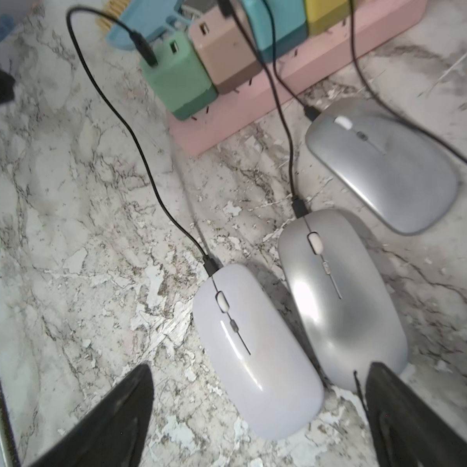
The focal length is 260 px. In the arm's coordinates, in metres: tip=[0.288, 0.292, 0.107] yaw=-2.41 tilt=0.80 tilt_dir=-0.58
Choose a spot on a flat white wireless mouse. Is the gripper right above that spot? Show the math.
Flat white wireless mouse: at (256, 351)
Where the gripper would land: (282, 355)
Gap right in the picture ≈ -0.016 m
Gap up in the picture ≈ 0.002 m
Picture right, in the arm's axes = (cos(yaw), sin(yaw)) = (cos(-2.41), sin(-2.41)) = (-0.744, -0.668)
Picture up, in the arm's axes = (-sin(yaw), cos(yaw)) = (0.668, -0.744)
Move = gap right × picture right + gap up × picture up = -0.016 × (-0.744, -0.668) + 0.002 × (0.668, -0.744) = (0.013, 0.009) m
Target = tip + move = (0.288, 0.292) + (0.013, 0.009) = (0.301, 0.301) m
Distance to move = √(0.013² + 0.009²) = 0.016 m
Lined up (within 0.02 m)? 0.016 < 0.02, so yes
